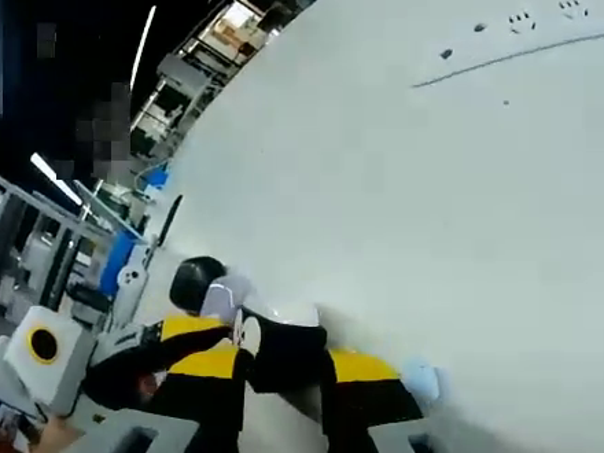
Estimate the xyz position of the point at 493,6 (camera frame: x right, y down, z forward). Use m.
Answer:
(0.141, -0.154, 0.127)

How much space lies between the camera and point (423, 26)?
0.184 m

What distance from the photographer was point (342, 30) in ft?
1.060

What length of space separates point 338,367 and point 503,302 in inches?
2.44

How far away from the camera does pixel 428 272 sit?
11.0 cm

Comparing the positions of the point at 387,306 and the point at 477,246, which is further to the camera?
the point at 387,306

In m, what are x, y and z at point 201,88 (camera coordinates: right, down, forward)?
(-1.901, -2.619, 4.826)

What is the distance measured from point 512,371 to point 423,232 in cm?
7.2

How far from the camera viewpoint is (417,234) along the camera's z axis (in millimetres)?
123

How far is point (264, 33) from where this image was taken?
441.1 centimetres

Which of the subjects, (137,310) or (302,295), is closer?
(302,295)

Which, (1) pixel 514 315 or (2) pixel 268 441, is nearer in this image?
(1) pixel 514 315

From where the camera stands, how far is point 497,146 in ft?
0.343

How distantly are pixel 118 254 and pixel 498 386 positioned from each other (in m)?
1.220

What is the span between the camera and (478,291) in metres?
0.090

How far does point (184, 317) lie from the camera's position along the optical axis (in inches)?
6.81

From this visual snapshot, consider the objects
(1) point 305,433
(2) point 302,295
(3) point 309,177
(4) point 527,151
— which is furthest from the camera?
(3) point 309,177

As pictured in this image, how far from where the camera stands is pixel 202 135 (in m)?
0.820

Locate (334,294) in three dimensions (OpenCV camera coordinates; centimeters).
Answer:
(1.7, 3.5, 14.6)

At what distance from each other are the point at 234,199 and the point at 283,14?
5.361 meters

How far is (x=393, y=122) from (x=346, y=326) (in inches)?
4.87

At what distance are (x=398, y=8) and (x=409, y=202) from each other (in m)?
0.245

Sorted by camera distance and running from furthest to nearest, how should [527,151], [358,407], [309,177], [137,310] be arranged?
[137,310], [309,177], [527,151], [358,407]
